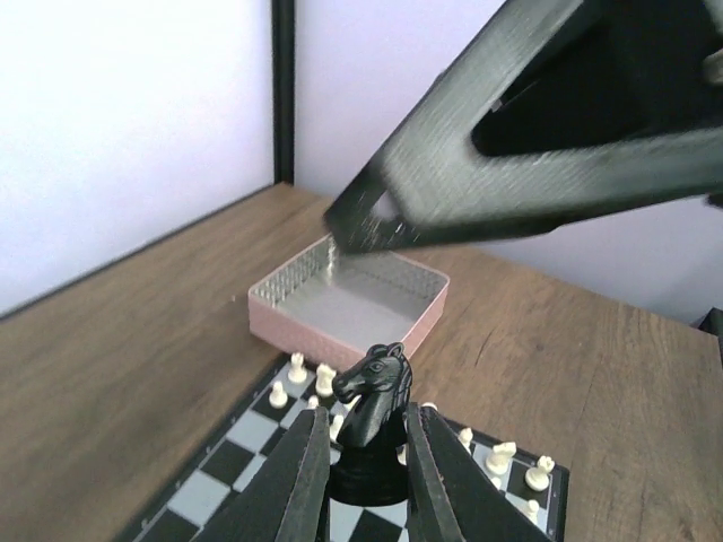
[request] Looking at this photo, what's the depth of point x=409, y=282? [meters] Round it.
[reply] Around 0.56 m
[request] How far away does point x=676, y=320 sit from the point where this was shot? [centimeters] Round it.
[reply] Around 63 cm
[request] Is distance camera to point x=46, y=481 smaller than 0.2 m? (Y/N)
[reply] N
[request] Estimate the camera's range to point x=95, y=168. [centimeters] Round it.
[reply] Around 54 cm
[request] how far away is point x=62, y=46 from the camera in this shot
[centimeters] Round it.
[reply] Around 46 cm
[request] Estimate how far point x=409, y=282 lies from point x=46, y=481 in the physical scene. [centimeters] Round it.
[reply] Around 40 cm
